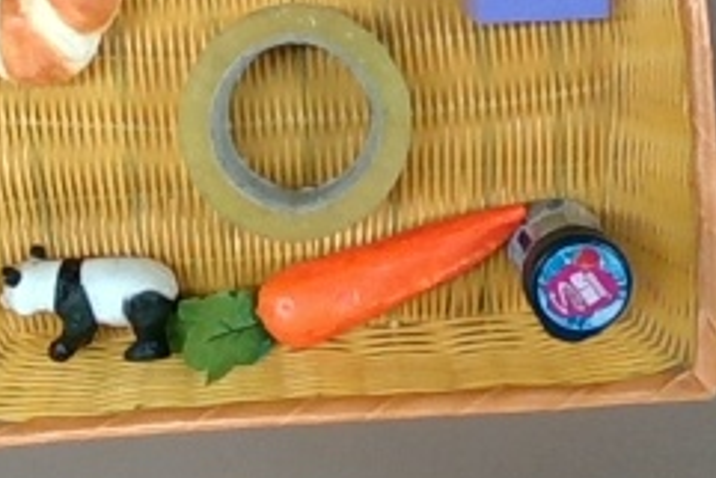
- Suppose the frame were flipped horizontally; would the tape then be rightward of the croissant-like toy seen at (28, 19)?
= no
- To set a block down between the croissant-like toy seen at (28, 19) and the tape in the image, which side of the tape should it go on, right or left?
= left
